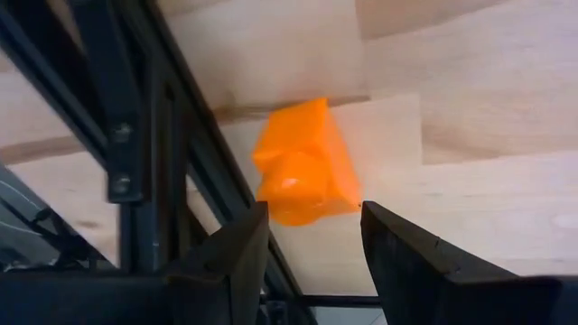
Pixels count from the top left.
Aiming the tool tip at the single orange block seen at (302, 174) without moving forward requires 0.5cm to the left and 1.3cm up.
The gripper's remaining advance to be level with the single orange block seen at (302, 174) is 0.8cm.
